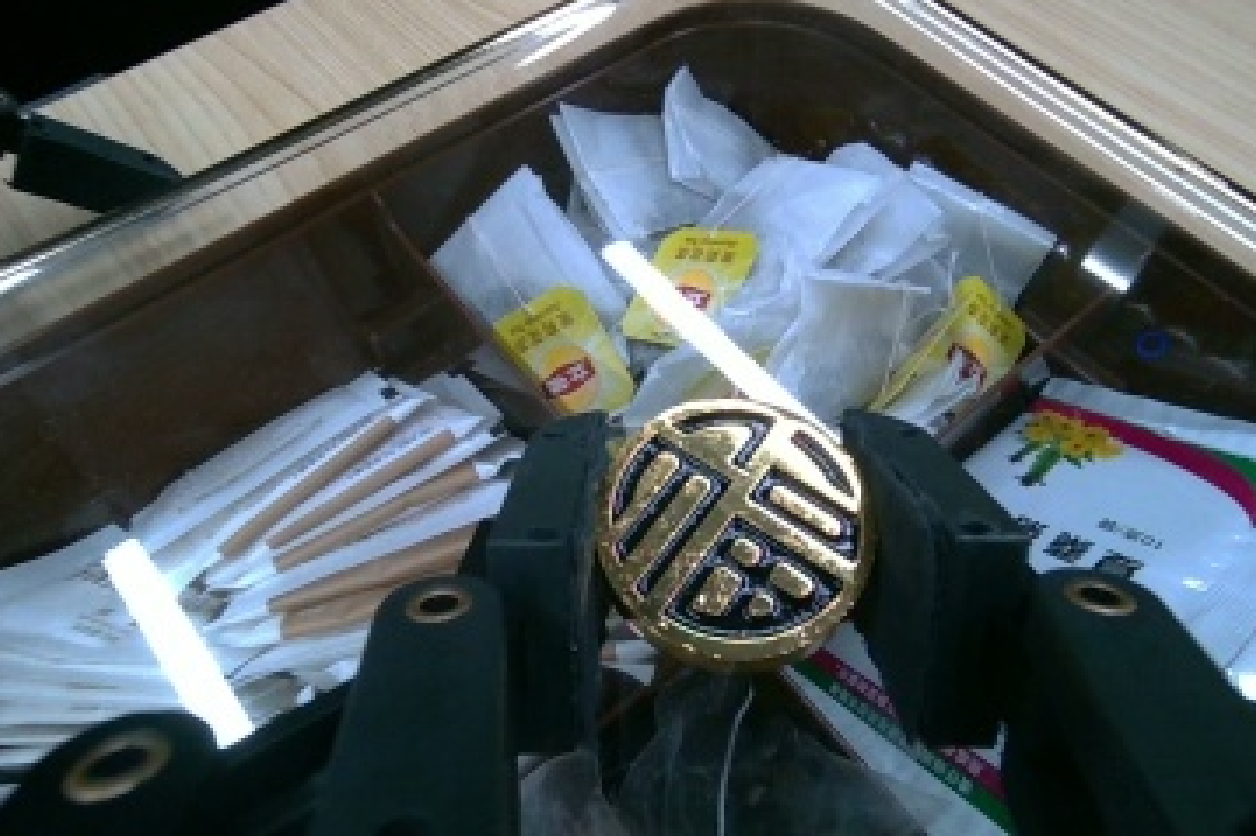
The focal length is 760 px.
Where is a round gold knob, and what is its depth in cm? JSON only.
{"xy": [736, 522], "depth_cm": 8.9}
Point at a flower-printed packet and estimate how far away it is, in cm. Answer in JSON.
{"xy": [1145, 470], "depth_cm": 15.6}
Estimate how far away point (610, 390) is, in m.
0.178
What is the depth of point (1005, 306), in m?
0.189
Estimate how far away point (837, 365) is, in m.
0.164
